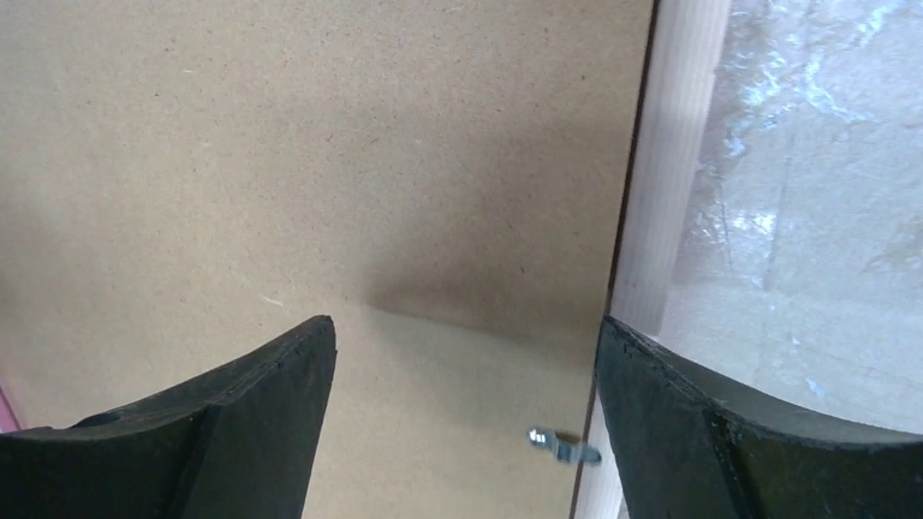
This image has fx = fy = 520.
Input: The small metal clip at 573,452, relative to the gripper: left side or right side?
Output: I'd say right.
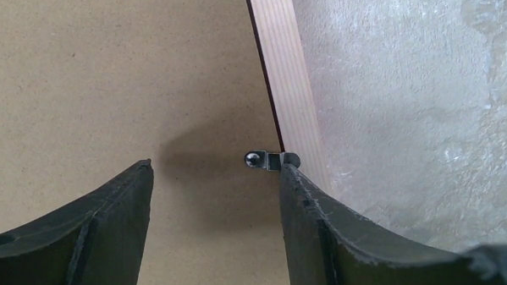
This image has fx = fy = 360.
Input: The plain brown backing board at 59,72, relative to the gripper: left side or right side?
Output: I'd say left.
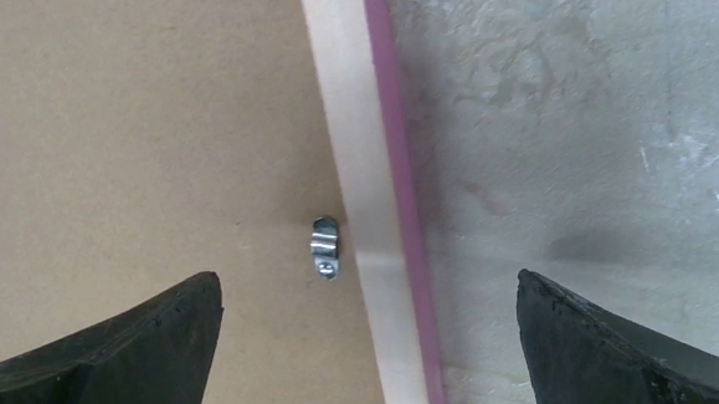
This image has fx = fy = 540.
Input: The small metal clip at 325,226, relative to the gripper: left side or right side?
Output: I'd say left.
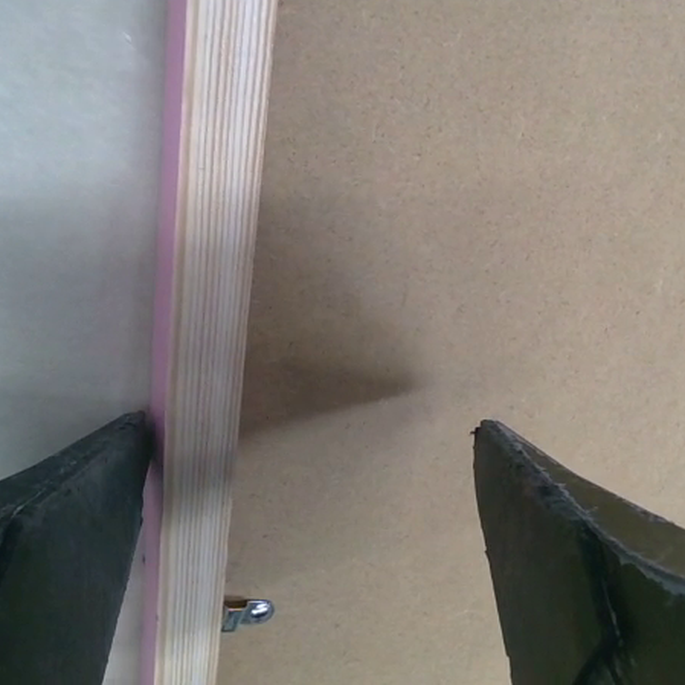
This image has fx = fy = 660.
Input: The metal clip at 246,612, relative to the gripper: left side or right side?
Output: I'd say left.
